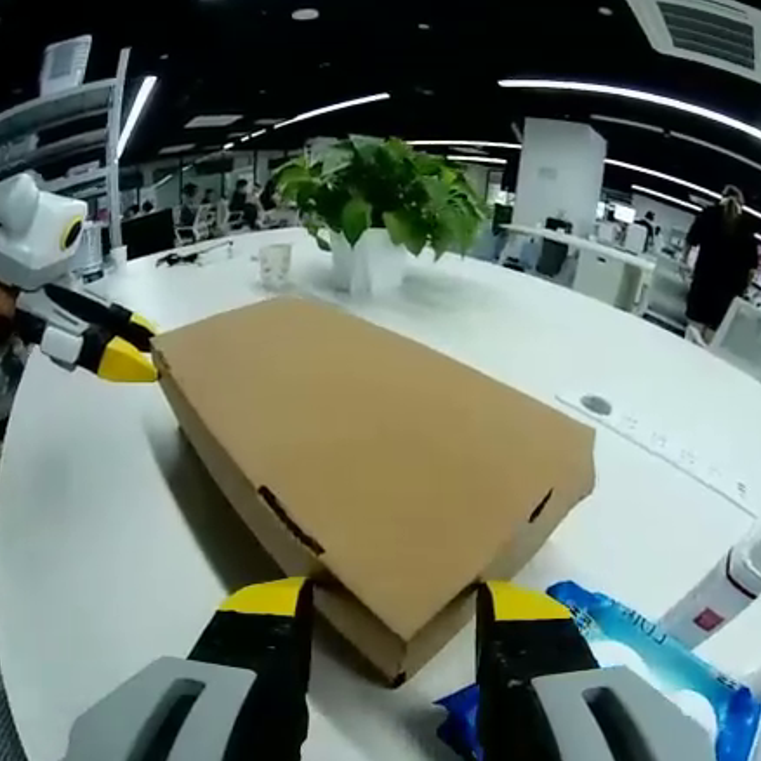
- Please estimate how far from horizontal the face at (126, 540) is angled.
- 0 deg
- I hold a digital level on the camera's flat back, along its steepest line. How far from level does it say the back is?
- 60 deg
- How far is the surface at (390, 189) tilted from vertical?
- 8 deg
